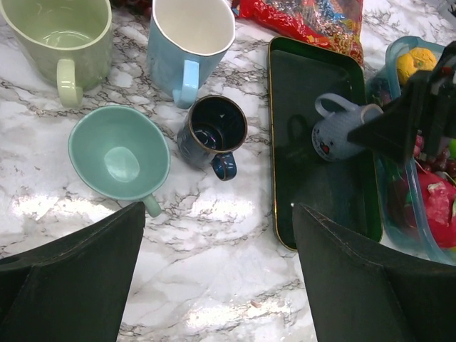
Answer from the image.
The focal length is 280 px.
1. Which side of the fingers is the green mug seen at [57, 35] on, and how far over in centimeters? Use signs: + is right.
-19
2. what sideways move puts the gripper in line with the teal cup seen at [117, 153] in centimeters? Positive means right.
-12
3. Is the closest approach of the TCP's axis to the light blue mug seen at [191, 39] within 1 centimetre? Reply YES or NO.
NO
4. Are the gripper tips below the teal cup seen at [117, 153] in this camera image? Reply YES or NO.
YES
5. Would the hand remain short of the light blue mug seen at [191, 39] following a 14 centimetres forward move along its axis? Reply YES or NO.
YES
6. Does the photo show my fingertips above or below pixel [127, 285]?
above
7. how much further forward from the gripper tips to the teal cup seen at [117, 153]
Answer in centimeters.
14
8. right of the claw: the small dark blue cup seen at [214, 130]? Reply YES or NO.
NO
